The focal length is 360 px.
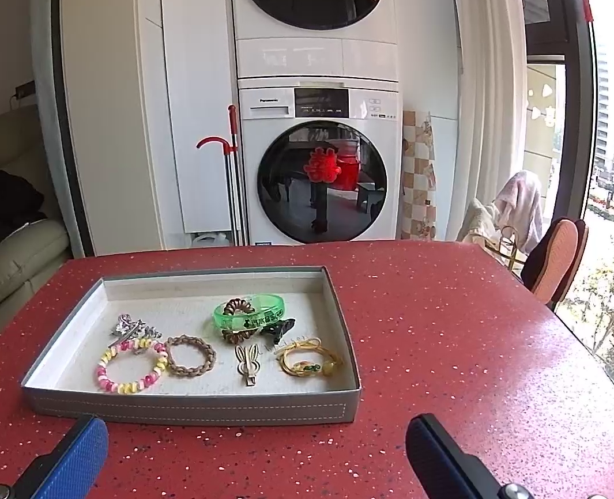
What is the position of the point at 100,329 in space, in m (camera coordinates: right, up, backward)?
(-0.240, -0.087, -0.355)

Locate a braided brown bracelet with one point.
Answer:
[190, 354]

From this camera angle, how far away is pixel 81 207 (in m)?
1.017

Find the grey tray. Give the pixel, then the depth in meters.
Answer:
(196, 411), 0.233 meters

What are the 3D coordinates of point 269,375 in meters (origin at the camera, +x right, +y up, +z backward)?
(-0.032, -0.110, -0.296)

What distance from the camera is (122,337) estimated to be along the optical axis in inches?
12.83

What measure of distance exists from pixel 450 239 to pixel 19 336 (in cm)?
141.4

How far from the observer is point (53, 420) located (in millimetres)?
227

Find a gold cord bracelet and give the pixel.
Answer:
(310, 359)

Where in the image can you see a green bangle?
(249,311)

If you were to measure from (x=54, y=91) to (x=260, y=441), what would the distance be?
3.883 feet

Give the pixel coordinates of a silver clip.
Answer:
(129, 328)

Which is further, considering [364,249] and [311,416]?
[364,249]

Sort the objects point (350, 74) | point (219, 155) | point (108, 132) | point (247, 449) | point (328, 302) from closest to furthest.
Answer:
point (247, 449), point (328, 302), point (108, 132), point (350, 74), point (219, 155)

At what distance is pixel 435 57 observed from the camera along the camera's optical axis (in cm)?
133.8

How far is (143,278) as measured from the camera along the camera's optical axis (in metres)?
0.413

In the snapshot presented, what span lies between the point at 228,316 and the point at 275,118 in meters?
1.058

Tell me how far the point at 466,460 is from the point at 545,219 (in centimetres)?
111.4

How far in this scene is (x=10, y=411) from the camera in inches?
8.94

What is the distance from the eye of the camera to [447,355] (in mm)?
333

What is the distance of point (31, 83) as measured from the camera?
56.29 inches

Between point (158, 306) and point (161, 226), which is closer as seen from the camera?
point (158, 306)

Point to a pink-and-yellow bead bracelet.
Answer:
(129, 365)
